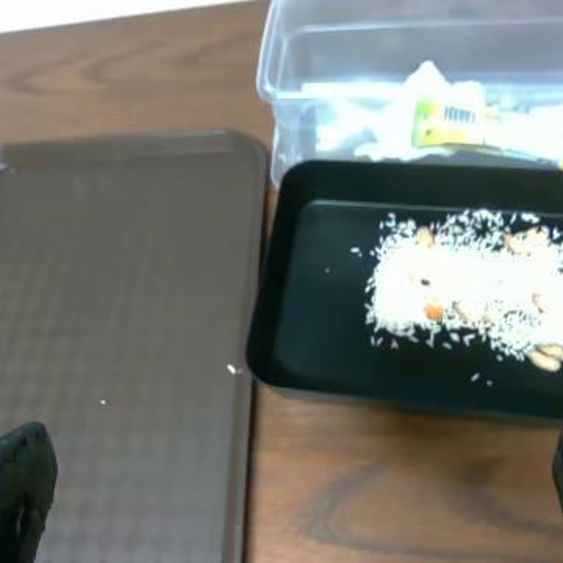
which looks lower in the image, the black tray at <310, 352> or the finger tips the finger tips
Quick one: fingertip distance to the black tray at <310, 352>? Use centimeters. 26.6
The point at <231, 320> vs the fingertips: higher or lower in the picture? higher
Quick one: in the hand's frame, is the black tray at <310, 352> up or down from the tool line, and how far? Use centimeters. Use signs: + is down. 12.6
